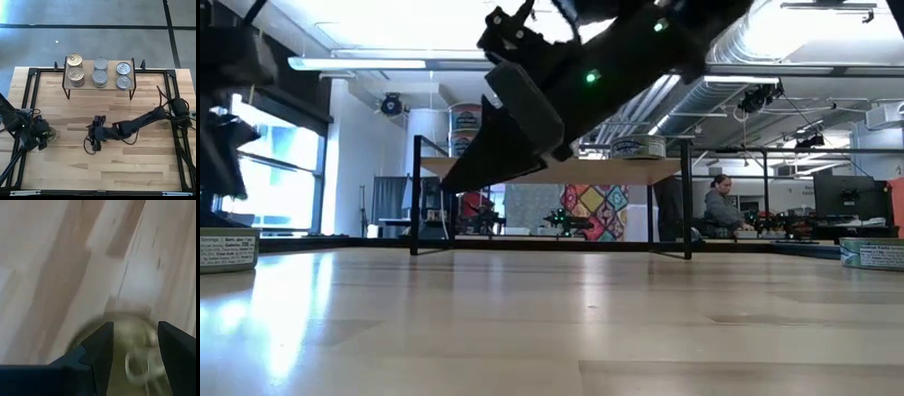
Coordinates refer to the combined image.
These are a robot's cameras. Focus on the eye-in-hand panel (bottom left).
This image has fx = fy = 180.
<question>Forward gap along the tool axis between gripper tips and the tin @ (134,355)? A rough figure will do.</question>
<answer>Roughly 0.04 m ahead of the tips.</answer>
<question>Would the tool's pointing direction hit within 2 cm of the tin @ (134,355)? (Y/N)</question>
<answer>N</answer>
